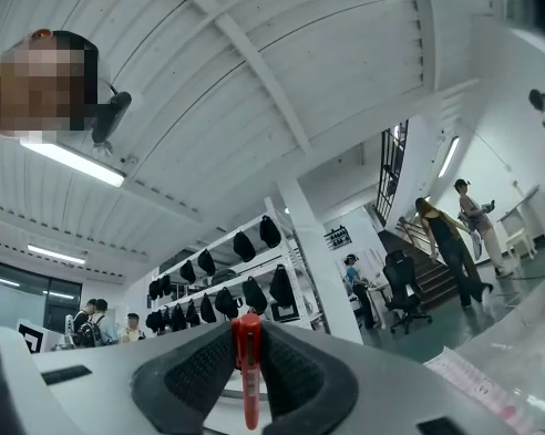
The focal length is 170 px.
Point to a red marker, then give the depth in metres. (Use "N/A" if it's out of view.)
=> (x=246, y=370), 0.09 m
